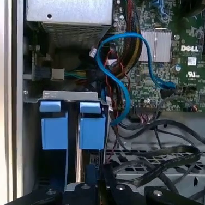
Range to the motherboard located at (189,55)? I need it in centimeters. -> Depth: 32.6 centimetres.
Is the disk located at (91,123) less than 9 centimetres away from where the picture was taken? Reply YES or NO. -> NO.
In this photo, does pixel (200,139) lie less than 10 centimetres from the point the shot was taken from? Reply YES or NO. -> NO.
